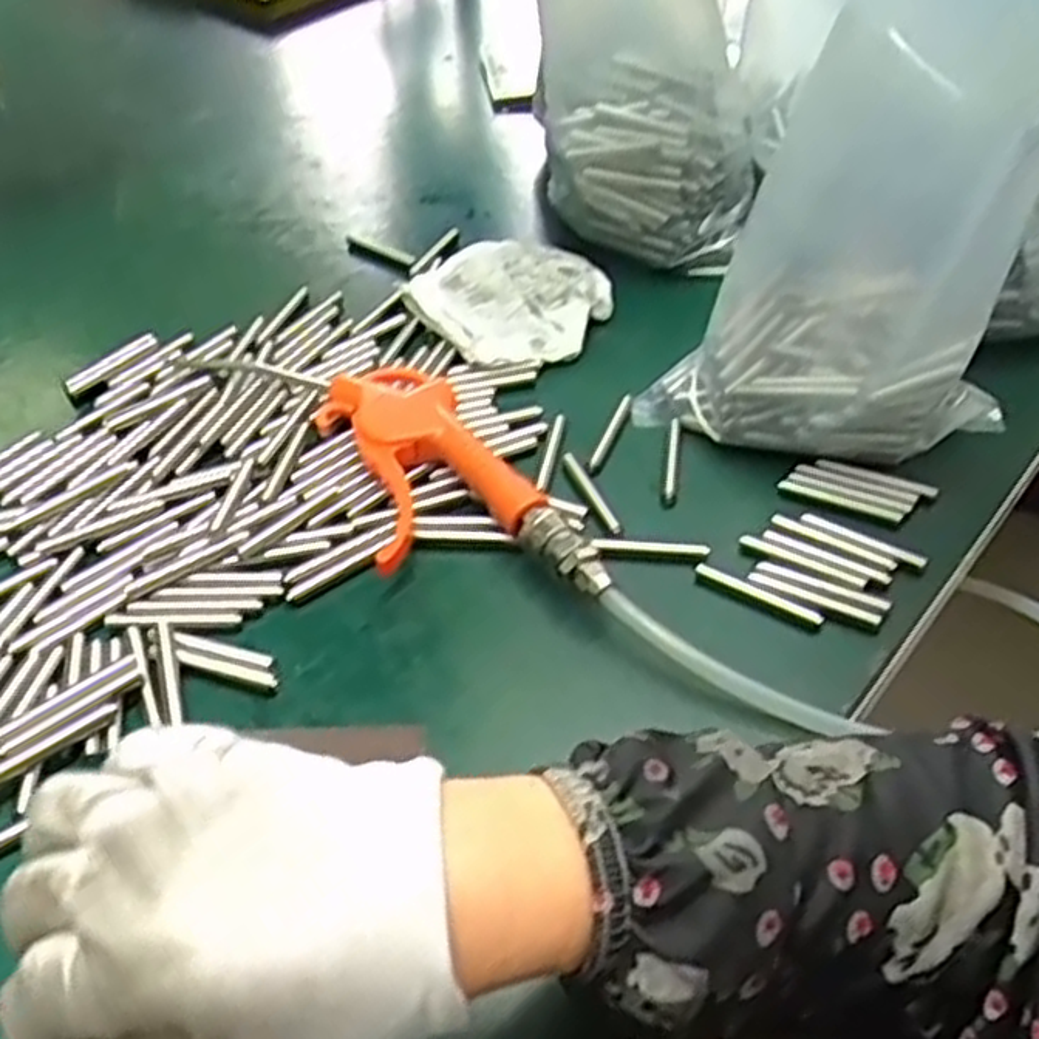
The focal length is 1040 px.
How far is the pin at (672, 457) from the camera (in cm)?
51.4
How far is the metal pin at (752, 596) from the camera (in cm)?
45.2
